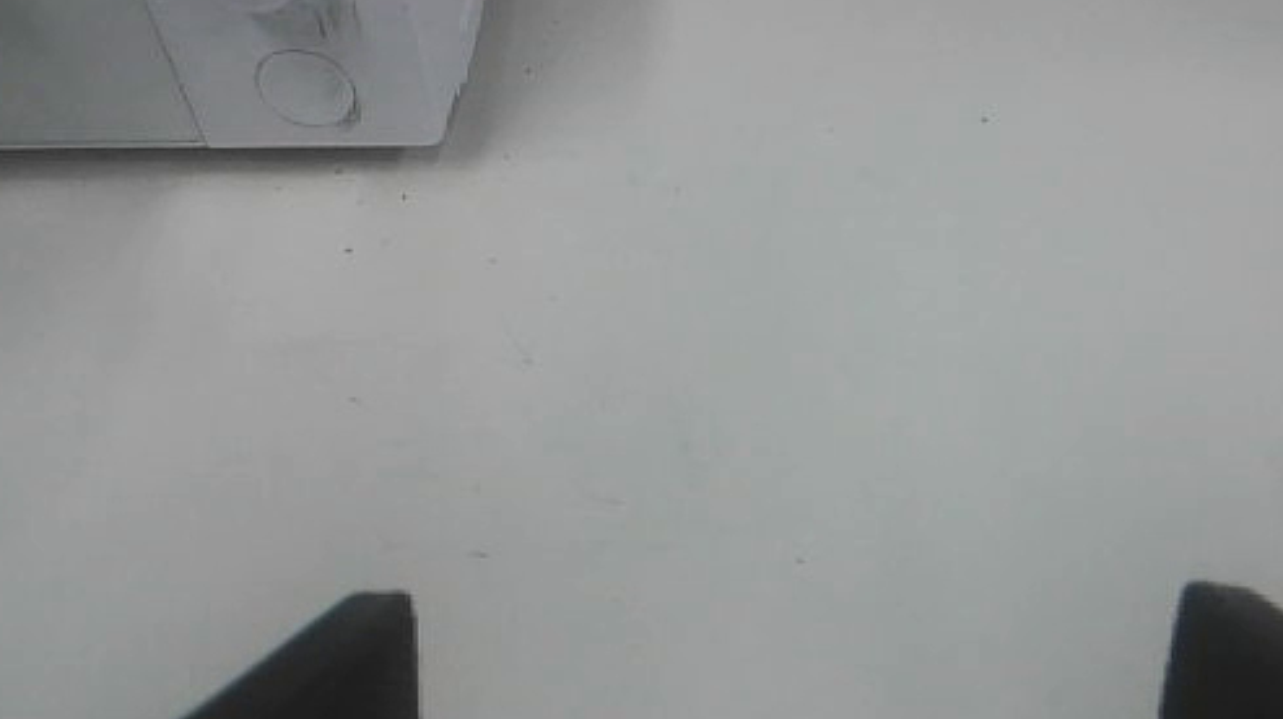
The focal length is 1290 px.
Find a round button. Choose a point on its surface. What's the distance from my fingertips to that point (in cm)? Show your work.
Where the fingertips would meet: at (793, 682), depth ≈ 12.0 cm
Round button: at (305, 84), depth ≈ 49.0 cm
Forward = object depth - fingertip depth = 49.0 - 12.0 = 37.0 cm
Right of the fingertips ≈ -18.2 cm
Down from the fingertips ≈ -12.9 cm
Total distance = √(forward² + right² + down²) = √(37.0² + (-18.2)² + (-12.9)²) = 43.2 cm
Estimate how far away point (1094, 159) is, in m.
0.54
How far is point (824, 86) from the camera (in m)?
0.57
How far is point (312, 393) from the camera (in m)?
0.45
